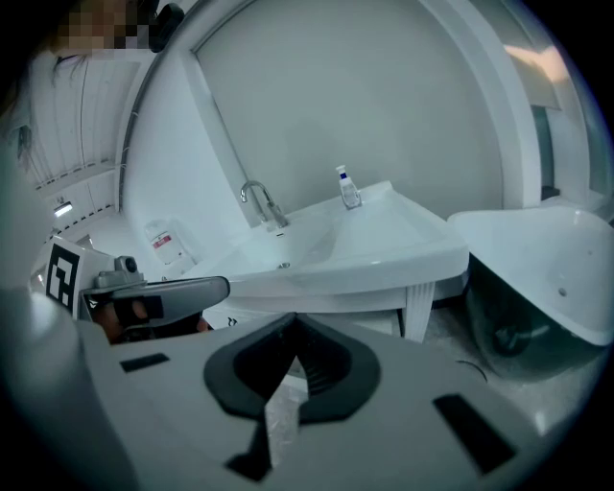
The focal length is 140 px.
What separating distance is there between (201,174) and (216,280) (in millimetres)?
977

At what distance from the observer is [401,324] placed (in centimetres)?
25.7

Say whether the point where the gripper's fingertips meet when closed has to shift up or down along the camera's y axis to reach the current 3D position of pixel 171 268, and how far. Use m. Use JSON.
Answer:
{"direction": "down", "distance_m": 0.165}

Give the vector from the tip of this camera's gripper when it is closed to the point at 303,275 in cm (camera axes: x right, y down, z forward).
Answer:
(0.7, -0.8, 10.4)

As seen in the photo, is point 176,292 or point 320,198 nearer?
point 176,292

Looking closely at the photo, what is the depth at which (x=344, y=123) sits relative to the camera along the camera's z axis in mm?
553

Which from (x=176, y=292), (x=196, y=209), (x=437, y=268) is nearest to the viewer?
(x=176, y=292)

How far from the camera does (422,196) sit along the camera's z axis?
587mm

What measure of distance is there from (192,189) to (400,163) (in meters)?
1.275

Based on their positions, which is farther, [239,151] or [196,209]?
[196,209]

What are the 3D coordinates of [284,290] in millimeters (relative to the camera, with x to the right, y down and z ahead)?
(-33, 77, 241)

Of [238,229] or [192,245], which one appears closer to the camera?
[238,229]

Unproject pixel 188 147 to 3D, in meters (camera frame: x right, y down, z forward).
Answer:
(-0.748, -0.641, 0.684)

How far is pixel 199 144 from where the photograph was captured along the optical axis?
660mm

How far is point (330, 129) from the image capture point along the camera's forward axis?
0.589 meters

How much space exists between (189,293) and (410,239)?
26.8cm

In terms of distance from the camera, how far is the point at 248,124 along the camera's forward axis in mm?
673

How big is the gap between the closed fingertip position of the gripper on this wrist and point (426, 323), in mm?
306

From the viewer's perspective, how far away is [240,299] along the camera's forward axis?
386mm

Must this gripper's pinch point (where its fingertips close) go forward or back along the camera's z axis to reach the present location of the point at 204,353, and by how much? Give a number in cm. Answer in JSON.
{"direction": "back", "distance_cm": 6.1}

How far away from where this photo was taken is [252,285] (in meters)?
0.266

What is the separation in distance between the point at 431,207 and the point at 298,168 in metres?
0.733

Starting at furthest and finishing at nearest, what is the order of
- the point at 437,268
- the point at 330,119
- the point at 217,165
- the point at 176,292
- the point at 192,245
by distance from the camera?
1. the point at 192,245
2. the point at 217,165
3. the point at 330,119
4. the point at 437,268
5. the point at 176,292

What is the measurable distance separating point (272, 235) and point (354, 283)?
20.68 inches

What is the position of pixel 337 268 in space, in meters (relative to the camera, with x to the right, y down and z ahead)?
(0.045, 0.030, 0.189)

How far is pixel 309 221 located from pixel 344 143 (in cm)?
42.7

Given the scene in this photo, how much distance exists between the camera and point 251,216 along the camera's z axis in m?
0.846
